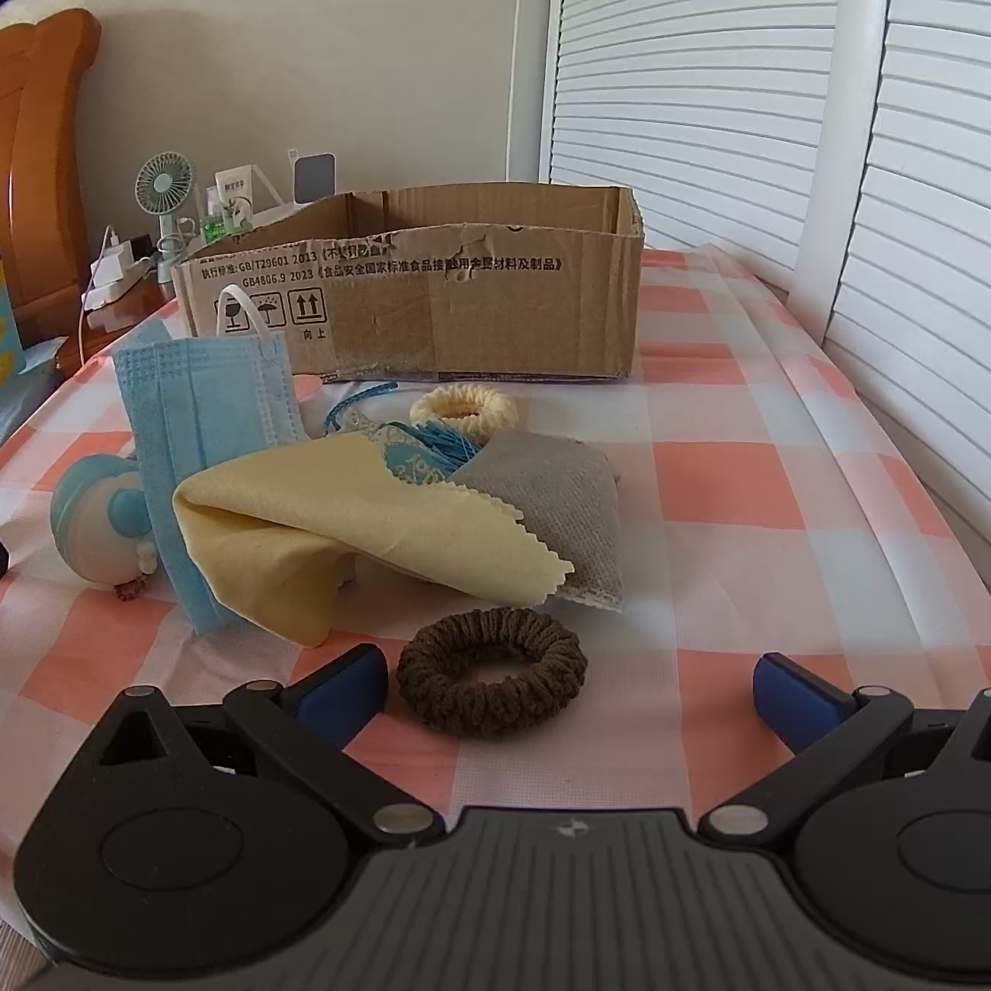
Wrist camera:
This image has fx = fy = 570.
1. After the face mask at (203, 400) and the brown scrunchie at (462, 641) trade places, the brown scrunchie at (462, 641) ends up on which side of where it started in the image, right or left?
left
2. Once the photo is flipped left to right, which side of the frame holds the face mask, left or right?
right
